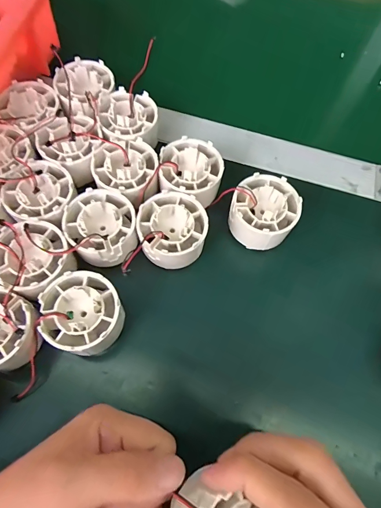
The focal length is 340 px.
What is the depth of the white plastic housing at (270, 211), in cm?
27.6
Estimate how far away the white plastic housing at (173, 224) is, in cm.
26.4
